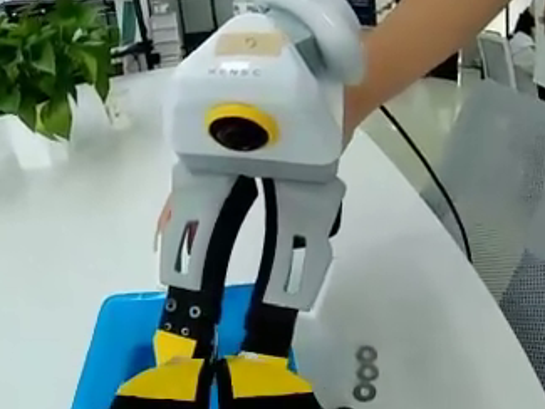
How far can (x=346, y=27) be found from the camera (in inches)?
4.97

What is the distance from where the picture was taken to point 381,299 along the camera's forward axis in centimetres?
28.3

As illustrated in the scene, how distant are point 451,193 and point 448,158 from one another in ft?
0.15

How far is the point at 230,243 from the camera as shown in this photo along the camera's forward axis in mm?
173

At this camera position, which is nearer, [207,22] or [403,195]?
[403,195]

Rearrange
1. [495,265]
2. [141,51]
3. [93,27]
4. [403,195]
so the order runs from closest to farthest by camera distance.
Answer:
[495,265]
[403,195]
[93,27]
[141,51]

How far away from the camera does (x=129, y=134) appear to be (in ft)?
2.33

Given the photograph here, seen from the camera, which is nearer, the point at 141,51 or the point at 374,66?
the point at 374,66

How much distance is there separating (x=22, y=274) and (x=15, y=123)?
36.7 cm

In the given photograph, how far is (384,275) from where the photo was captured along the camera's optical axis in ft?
1.01

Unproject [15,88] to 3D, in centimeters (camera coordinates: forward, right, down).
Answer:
(43.3, -40.0, -19.0)

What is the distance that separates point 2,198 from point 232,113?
1.857 feet

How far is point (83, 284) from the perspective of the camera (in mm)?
304

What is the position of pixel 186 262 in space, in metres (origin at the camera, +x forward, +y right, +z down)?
(0.162, -0.040, 0.027)

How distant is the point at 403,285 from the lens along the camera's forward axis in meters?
0.29

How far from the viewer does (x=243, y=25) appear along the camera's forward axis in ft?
0.42

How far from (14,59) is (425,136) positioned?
2.94m

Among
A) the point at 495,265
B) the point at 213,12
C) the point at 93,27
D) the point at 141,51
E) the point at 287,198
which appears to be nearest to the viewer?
the point at 287,198

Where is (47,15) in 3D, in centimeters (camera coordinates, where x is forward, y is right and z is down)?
(48.4, -39.6, -35.3)

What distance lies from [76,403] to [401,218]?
0.36m

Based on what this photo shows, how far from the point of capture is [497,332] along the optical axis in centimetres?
23.5

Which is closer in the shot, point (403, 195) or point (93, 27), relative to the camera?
point (403, 195)

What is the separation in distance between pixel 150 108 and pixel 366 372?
0.88 m
